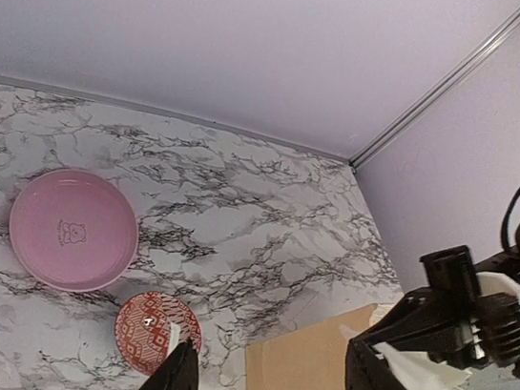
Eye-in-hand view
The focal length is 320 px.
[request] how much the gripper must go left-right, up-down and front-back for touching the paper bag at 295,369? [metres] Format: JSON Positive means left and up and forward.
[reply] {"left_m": -0.03, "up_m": -0.28, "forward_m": 0.18}
